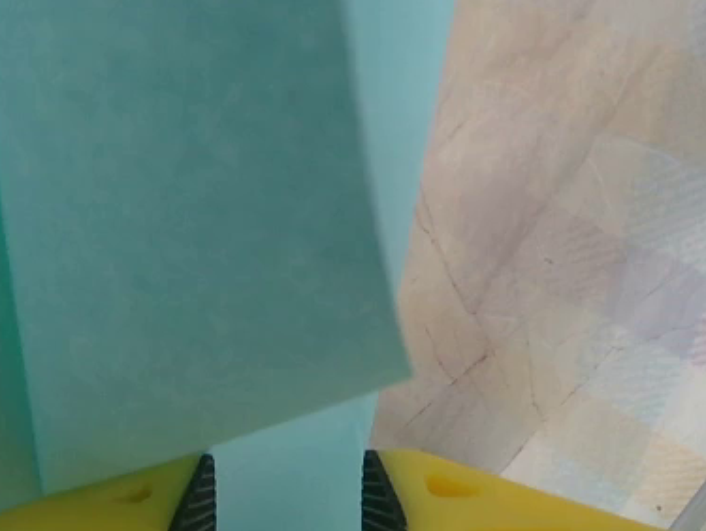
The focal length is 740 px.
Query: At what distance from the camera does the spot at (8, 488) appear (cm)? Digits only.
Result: 7.1
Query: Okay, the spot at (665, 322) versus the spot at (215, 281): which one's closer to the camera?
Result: spot at (215, 281)
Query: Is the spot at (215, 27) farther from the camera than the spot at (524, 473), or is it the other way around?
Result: spot at (524, 473)
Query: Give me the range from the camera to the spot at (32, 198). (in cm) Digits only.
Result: 5.9
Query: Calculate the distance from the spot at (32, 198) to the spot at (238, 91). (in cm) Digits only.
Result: 2.2
